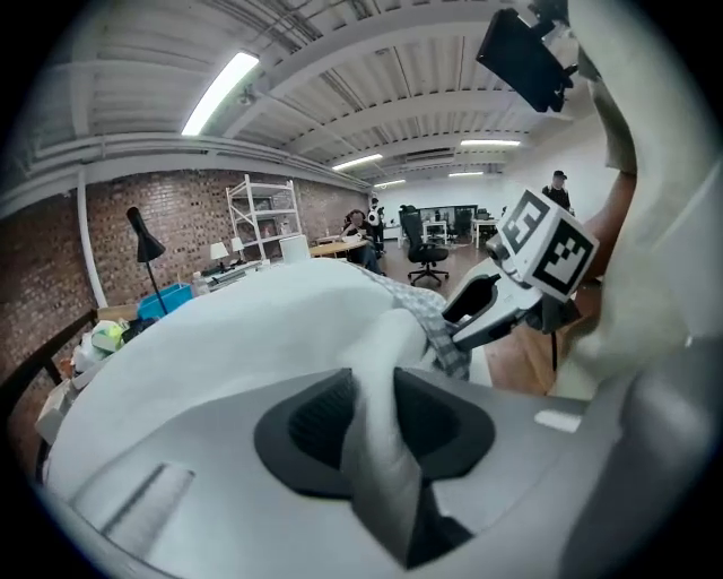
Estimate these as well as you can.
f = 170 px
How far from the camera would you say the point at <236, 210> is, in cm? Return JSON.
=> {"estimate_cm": 216.8}
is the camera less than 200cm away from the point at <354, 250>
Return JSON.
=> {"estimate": false}
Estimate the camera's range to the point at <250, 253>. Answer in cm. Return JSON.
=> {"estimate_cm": 263.1}
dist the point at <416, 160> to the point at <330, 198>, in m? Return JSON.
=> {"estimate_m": 2.768}
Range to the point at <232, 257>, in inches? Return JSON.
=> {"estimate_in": 93.0}
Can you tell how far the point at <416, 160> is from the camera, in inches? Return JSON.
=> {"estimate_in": 163.2}
